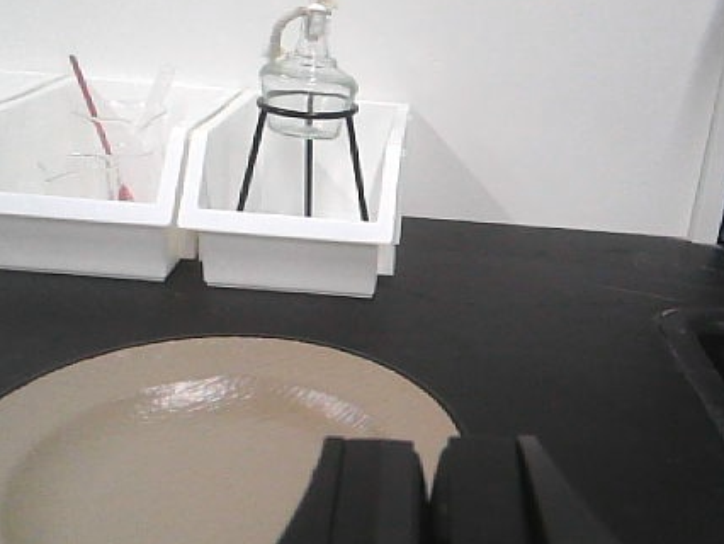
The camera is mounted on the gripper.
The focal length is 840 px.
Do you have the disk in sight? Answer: yes
